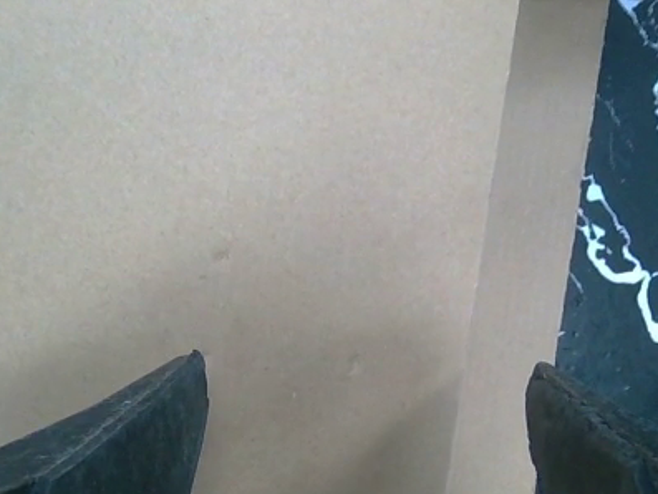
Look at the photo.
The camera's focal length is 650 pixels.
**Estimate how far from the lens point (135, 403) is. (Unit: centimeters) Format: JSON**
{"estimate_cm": 11.3}

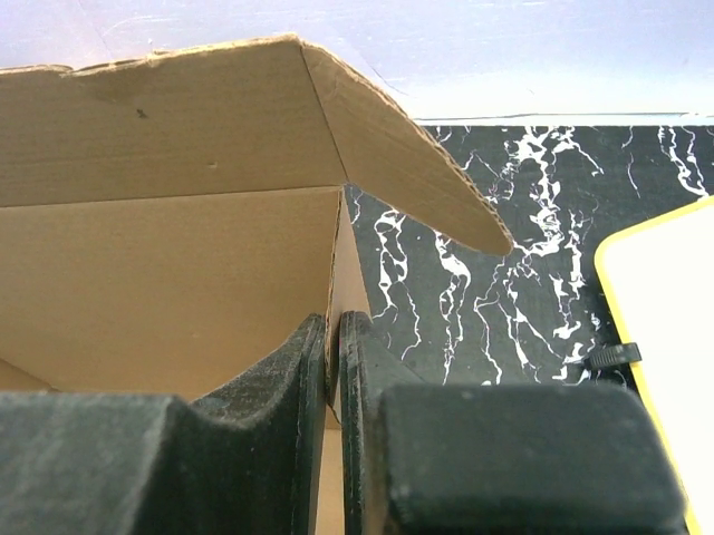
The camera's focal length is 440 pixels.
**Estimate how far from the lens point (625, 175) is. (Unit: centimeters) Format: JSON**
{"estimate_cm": 40.4}

